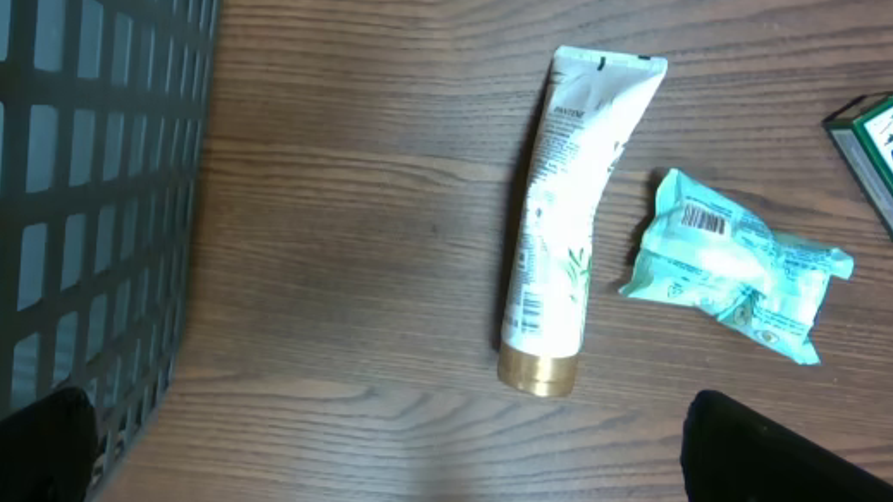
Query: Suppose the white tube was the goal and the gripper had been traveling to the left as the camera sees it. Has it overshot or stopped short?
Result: overshot
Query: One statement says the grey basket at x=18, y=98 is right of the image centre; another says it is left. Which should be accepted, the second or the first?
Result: the second
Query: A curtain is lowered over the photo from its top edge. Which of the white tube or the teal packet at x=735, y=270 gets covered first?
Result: the white tube
